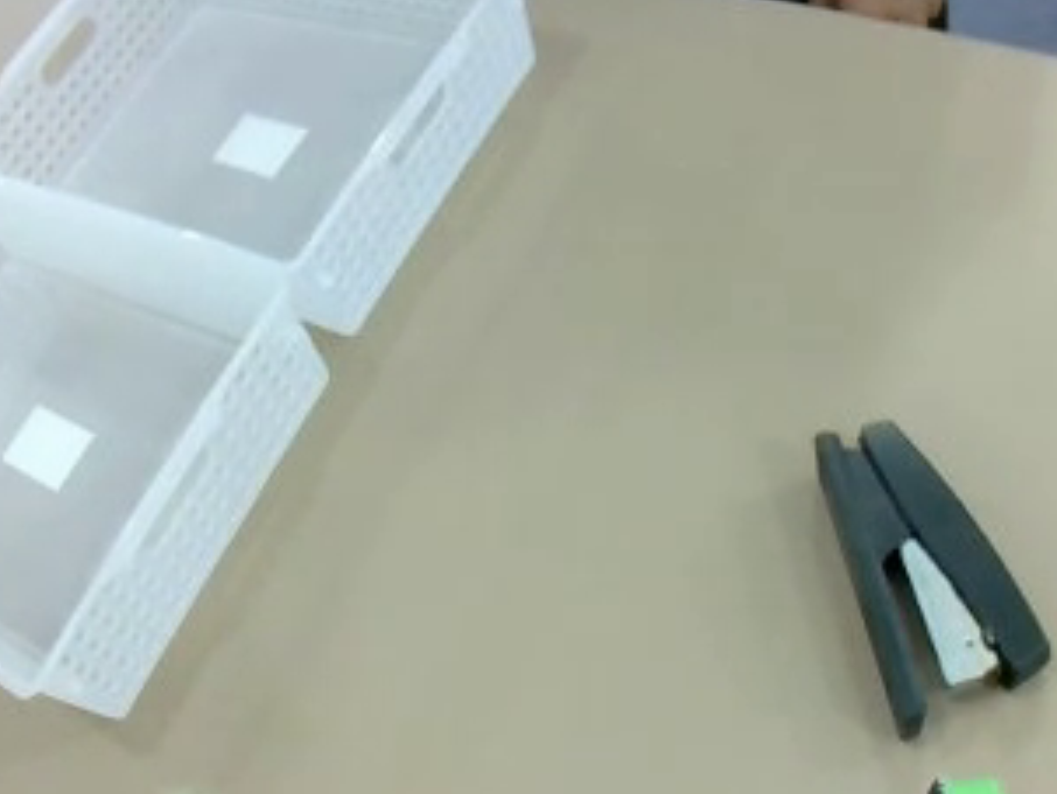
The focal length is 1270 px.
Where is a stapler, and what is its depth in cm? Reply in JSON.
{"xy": [908, 533], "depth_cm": 46.6}
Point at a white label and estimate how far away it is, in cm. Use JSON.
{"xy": [47, 452], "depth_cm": 63.4}
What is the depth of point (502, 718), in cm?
50.3
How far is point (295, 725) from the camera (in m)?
0.527
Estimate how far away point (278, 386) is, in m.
0.567
